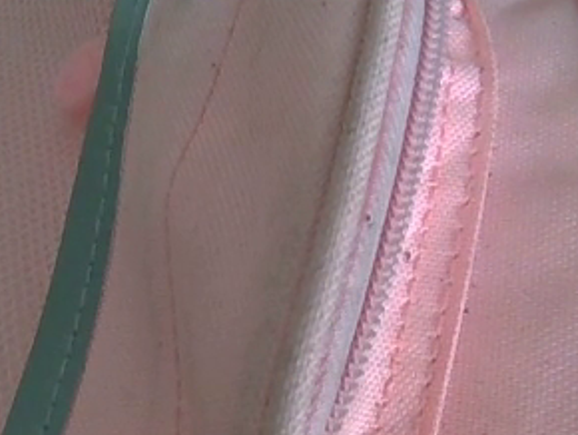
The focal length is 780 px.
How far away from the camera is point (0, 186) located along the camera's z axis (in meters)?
0.143

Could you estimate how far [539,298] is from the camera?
0.122 m

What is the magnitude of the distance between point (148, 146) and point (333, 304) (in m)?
0.054

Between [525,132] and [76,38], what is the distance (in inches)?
3.30

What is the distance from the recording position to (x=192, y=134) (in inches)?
4.80

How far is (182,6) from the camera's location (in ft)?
0.443

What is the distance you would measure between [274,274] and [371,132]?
0.068 feet

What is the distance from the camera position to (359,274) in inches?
3.55

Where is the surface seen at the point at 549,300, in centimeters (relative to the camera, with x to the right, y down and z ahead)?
(4.0, 1.3, 12.2)

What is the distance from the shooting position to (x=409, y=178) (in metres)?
0.097

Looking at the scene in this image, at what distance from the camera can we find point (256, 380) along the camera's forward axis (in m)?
0.088

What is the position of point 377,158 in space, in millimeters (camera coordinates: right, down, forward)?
(10, -7, 96)

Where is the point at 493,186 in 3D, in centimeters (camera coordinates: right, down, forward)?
(3.3, -0.5, 13.0)

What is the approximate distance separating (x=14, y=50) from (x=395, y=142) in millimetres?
90

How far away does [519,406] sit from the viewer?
0.376ft

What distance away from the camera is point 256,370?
0.089 metres
